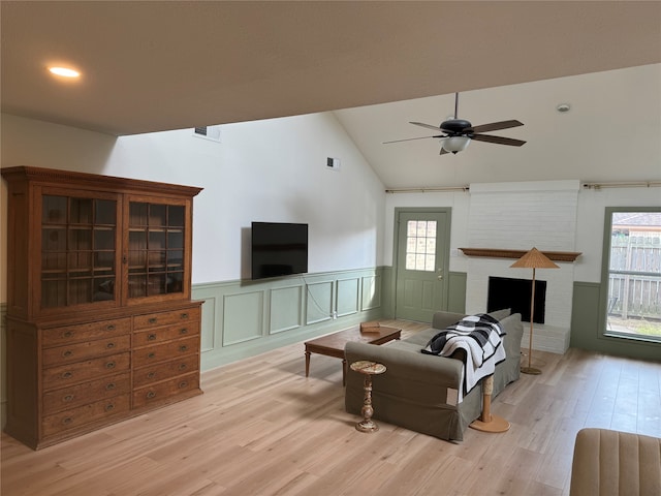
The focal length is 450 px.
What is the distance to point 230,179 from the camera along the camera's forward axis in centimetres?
532

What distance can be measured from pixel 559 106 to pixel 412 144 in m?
2.14

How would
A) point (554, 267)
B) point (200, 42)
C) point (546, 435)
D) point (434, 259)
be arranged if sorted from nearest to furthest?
point (200, 42) → point (546, 435) → point (554, 267) → point (434, 259)

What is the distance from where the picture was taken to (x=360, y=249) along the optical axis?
7809 mm

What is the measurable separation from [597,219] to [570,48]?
212 inches

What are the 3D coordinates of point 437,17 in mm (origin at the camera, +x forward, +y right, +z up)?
(1653, 391, 844)

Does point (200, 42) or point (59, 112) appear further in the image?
point (59, 112)

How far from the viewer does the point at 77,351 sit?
3447 mm

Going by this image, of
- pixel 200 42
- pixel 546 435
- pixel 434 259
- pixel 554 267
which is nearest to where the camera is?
pixel 200 42

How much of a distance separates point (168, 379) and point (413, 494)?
2405 millimetres

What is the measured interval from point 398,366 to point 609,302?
4.46m

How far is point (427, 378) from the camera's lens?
3.60m

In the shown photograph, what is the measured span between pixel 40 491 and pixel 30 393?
79 cm

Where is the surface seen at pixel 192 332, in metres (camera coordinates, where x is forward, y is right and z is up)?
(4.34, -1.32, -0.81)

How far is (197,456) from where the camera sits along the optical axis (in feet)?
10.7

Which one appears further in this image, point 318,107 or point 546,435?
point 546,435

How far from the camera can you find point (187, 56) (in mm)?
2109

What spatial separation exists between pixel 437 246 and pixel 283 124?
357 centimetres

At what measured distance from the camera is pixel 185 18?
1703 mm

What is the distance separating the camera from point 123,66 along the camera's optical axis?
226cm

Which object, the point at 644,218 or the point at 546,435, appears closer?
the point at 546,435

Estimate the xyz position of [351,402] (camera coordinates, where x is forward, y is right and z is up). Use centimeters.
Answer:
(408, 19, -139)

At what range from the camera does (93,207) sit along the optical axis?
361 cm
